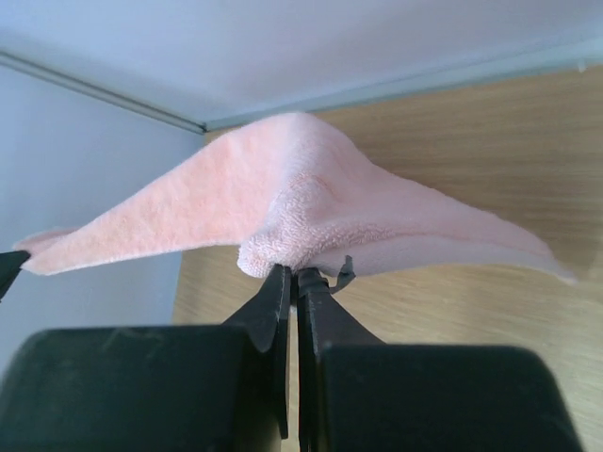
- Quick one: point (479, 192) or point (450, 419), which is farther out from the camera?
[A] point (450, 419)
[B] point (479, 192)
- B
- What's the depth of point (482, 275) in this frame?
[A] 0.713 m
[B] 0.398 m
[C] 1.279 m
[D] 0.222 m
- B
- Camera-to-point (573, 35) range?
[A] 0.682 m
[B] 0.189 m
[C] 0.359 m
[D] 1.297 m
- C
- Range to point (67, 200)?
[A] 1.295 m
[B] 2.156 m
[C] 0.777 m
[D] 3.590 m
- C
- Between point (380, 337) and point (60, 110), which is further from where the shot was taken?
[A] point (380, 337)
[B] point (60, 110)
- B
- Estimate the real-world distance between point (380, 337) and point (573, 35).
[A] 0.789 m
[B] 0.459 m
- B
